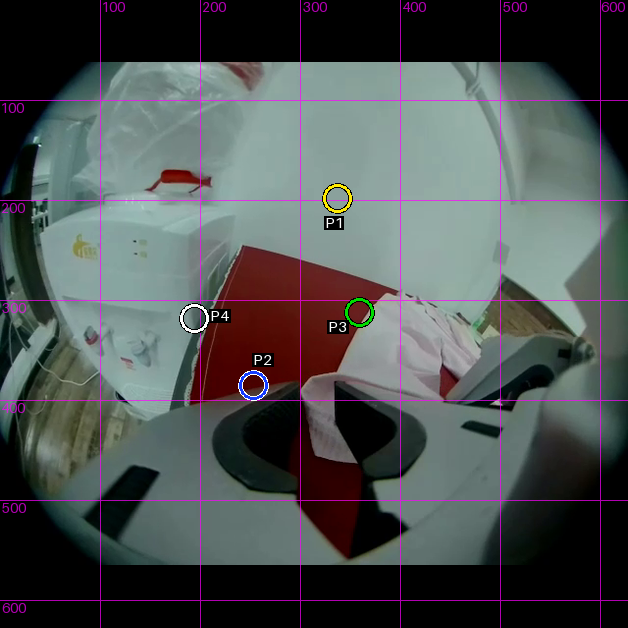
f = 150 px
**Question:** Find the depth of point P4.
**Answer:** The depth is 0.151 m.

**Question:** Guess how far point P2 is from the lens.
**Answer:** 0.102 m.

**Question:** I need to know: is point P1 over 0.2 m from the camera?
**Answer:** yes

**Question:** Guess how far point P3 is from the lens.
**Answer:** Roughly 0.287 m.

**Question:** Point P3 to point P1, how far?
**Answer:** Around 0.344 m, point to point.

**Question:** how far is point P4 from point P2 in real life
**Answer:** approx 0.122 m

